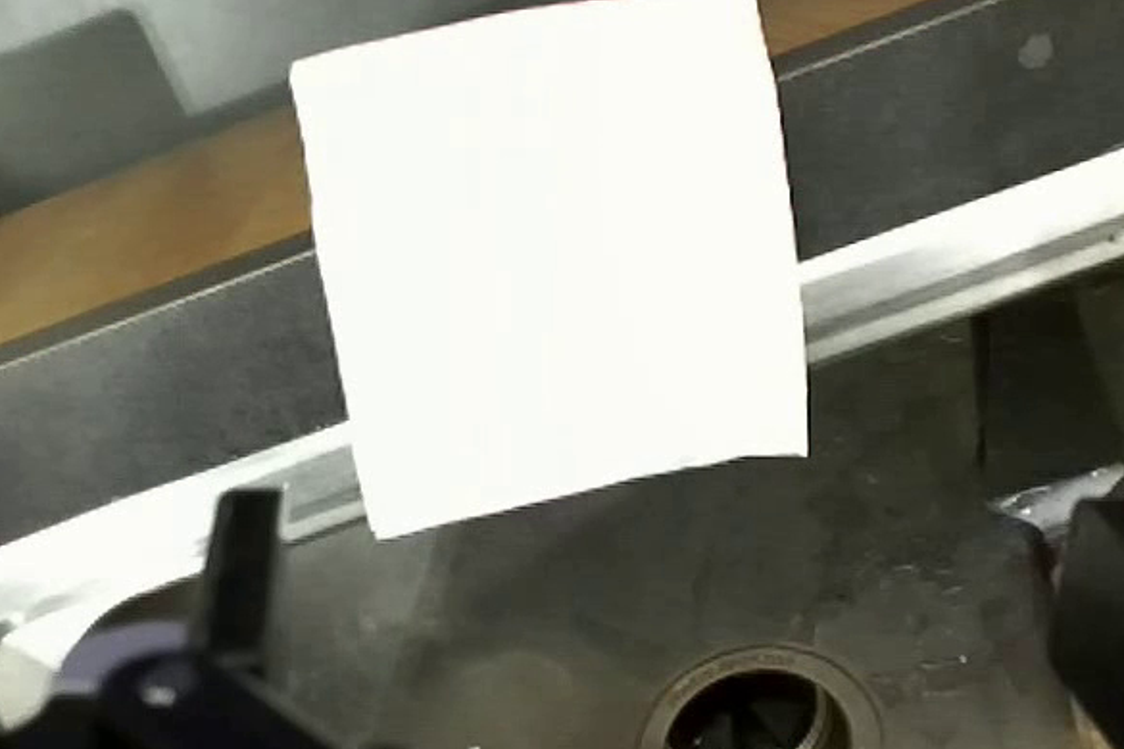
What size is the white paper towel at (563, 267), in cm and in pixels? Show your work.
Physical size ~ 15.0 cm
Opposite edges: (517, 12), (603, 484)
Size in pixels = sqrt((603 - 517)**2 + (484 - 12)**2) = 480 px
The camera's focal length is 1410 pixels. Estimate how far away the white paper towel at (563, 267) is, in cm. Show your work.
Depth = focal length * physical size / size in pixels = 1410 * 15.0 / 480 = 44.1 cm
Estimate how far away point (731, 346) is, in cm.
43.9
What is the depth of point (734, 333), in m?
0.437
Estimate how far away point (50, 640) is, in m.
0.477
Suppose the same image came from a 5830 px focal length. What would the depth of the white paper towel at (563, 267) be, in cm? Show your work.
Depth = focal length * physical size / size in pixels = 5830 * 15.0 / 480 = 182.2 cm
